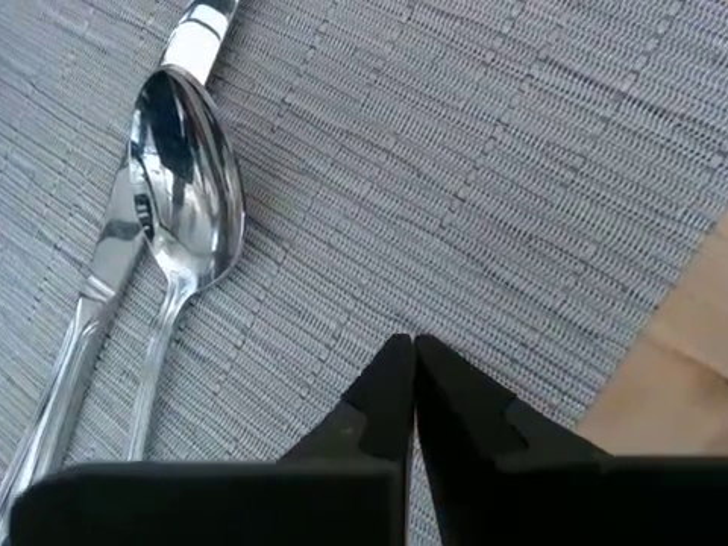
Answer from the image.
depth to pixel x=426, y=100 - 12.5 cm
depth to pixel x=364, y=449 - 6.0 cm
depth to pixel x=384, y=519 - 3.6 cm
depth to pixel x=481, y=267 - 12.2 cm
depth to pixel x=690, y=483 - 3.5 cm
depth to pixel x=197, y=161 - 12.1 cm
